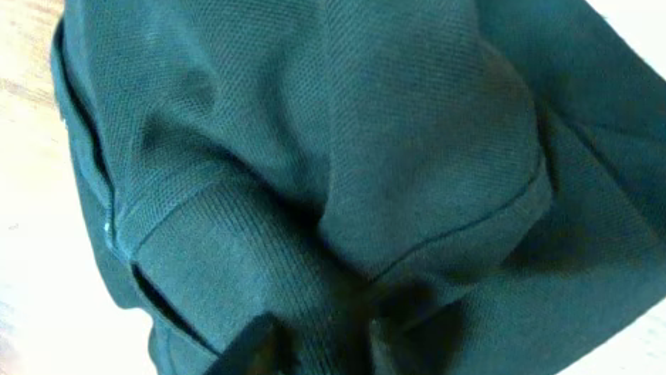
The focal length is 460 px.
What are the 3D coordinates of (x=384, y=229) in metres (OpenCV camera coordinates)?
(0.011, 0.009, 0.096)

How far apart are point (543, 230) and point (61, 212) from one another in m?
0.260

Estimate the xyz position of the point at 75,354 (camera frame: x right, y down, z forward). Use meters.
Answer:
(-0.163, 0.106, 0.289)

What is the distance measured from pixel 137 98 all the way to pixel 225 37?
29 millimetres

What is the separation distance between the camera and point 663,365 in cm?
14.4

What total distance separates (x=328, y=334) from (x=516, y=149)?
0.179ft

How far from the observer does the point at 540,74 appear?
138mm

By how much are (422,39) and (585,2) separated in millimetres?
78

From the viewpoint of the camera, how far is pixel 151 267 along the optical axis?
0.111 metres

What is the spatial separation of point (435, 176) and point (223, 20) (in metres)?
0.054

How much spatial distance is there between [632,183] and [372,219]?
0.259ft

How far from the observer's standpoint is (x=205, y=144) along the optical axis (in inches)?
4.03

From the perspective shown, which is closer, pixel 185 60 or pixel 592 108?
pixel 185 60

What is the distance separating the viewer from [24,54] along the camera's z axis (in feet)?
0.839

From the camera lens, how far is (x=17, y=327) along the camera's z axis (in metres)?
0.315

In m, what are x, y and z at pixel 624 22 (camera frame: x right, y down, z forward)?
(0.082, -0.047, 0.130)

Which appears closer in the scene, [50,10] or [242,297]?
[242,297]

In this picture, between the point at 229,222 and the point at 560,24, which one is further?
the point at 560,24

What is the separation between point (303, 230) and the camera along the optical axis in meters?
0.098

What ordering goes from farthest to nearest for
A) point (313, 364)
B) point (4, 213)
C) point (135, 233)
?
point (4, 213) > point (135, 233) > point (313, 364)

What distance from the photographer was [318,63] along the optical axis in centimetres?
9.1

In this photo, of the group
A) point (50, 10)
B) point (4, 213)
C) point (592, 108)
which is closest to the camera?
point (592, 108)

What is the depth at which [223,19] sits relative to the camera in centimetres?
9.2
